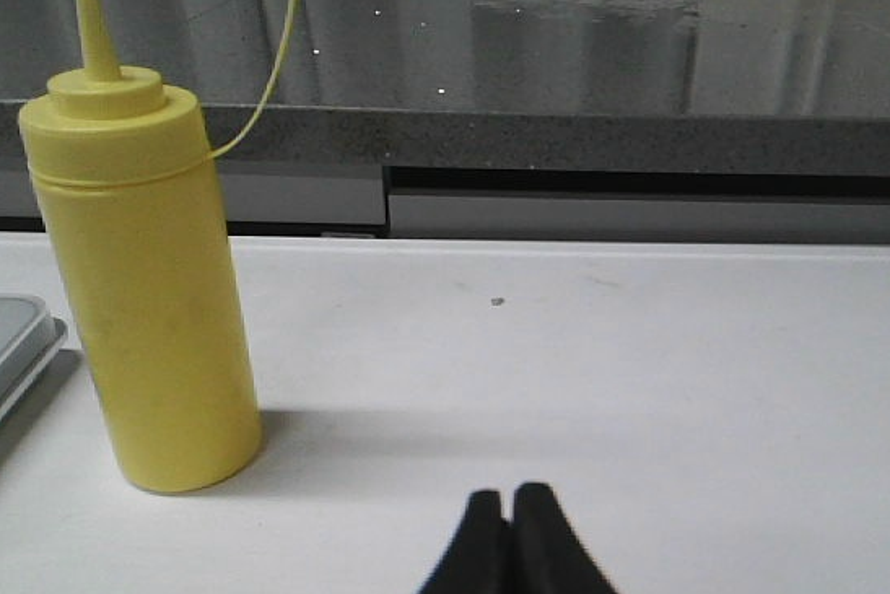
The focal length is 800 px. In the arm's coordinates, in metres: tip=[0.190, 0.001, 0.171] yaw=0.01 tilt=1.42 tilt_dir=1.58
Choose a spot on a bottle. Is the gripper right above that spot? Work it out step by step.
Bottle: at (148, 314)
Spot straight below the gripper: below the picture
Offset right in the picture ~ -0.138 m
Offset up in the picture ~ 0.179 m
Picture right, in the arm's axes = (cos(yaw), sin(yaw)) = (cos(0.01), sin(0.01)) = (1.000, 0.010)
Picture up, in the arm's axes = (-sin(yaw), cos(yaw)) = (-0.010, 1.000)
Move = offset right * picture right + offset up * picture up = -0.138 * (1.000, 0.010) + 0.179 * (-0.010, 1.000) = (-0.140, 0.178) m
Goal = tip + move = (0.190, 0.001) + (-0.140, 0.178) = (0.050, 0.179) m
Length of the move = sqrt((-0.140)**2 + 0.178**2) = 0.226 m
Lined up (within 0.02 m)? 0.226 >= 0.02, so no
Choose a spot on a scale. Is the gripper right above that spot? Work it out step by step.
Scale: at (20, 350)
Spot straight below the gripper: below the picture
Offset right in the picture ~ -0.239 m
Offset up in the picture ~ 0.247 m
Picture right, in the arm's axes = (cos(yaw), sin(yaw)) = (cos(0.01), sin(0.01)) = (1.000, 0.010)
Picture up, in the arm's axes = (-sin(yaw), cos(yaw)) = (-0.010, 1.000)
Move = offset right * picture right + offset up * picture up = -0.239 * (1.000, 0.010) + 0.247 * (-0.010, 1.000) = (-0.241, 0.245) m
Goal = tip + move = (0.190, 0.001) + (-0.241, 0.245) = (-0.051, 0.246) m
Length of the move = sqrt((-0.241)**2 + 0.245**2) = 0.344 m
Lined up (within 0.02 m)? 0.344 >= 0.02, so no
